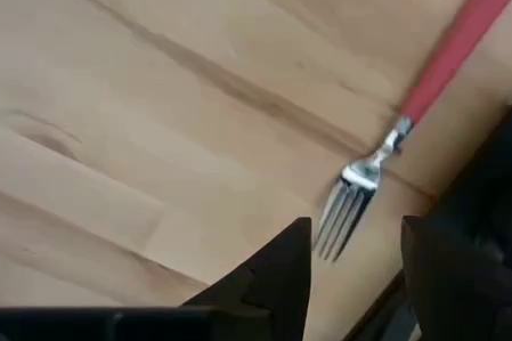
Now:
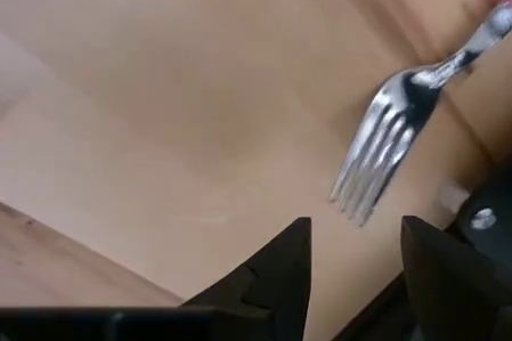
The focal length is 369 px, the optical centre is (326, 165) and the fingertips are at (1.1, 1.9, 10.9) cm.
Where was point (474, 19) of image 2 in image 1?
[390, 124]
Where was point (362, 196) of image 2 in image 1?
[333, 243]
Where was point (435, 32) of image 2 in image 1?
[366, 137]
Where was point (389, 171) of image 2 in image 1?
[352, 224]
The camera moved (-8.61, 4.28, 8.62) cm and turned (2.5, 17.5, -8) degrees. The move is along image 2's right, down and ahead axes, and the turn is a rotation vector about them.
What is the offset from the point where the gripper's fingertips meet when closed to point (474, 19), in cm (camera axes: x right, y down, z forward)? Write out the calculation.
Same point in image 1: (390, 124)
Lens distortion: small
Without the rotation = (390, 124) rotated by (-2.5, -17.5, 8) degrees = (281, 142)
Shift in x = 281 - 474 = -193 px
Pixels from centre = 281 - 326 = -45 px
Depth = (focal length × move right - pixels from centre × move ahead) / shift = (369 × (-8.61) - (-45) × 8.62) / (-193) = (-3177.09 - (-387.9)) / (-193) = -2789.19 / (-193) = 14.5 cm
Right of the camera = (x - centre x) × depth / focal length = (474 - 326) × 14.5 / 369 = 5.8 cm
Down from the camera = (y - centre y) × depth / focal length = (19 - 165) × 14.5 / 369 = -5.7 cm
Offset = (right, down, depth) - fingertips = (5.8, -5.7, 14.5) - (1.1, 1.9, 10.9) = (4.7, -7.6, 3.6) cm
If I closed now, would that point be between the fingertips? no
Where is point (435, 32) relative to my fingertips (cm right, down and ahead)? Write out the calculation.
Same point in image 1: (366, 137)
Lens distortion: small
Without the rotation = (366, 137) rotated by (-2.5, -17.5, 8) degrees = (255, 151)
Shift in x = 255 - 435 = -180 px
Pixels from centre = 255 - 326 = -71 px
Depth = (focal length × move right - pixels from centre × move ahead) / shift = (369 × (-8.61) - (-71) × 8.62) / (-180) = (-3177.09 - (-612.02)) / (-180) = -2565.07 / (-180) = 14.3 cm
Right of the camera = (x - centre x) × depth / focal length = (435 - 326) × 14.3 / 369 = 4.2 cm
Down from the camera = (y - centre y) × depth / focal length = (32 - 165) × 14.3 / 369 = -5.2 cm
Offset = (right, down, depth) - fingertips = (4.2, -5.2, 14.3) - (1.1, 1.9, 10.9) = (3.1, -7.1, 3.4) cm
If I closed now, would that point be between the fingertips? no
